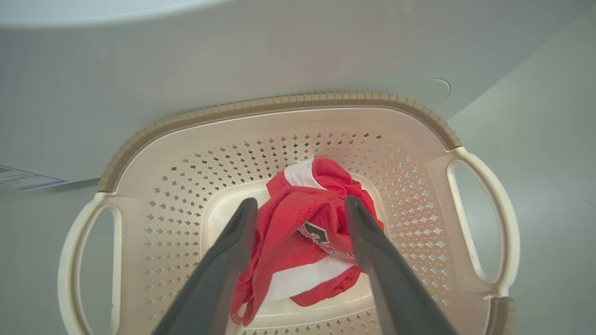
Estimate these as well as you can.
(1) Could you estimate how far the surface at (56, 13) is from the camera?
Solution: ~9.1cm.
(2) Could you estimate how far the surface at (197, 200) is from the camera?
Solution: ~26.0cm.
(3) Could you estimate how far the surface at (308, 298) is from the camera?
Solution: ~22.9cm.
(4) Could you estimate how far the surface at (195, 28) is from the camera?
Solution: ~11.0cm.
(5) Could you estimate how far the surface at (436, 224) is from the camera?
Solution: ~18.4cm.
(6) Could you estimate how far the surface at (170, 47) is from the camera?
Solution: ~11.8cm.
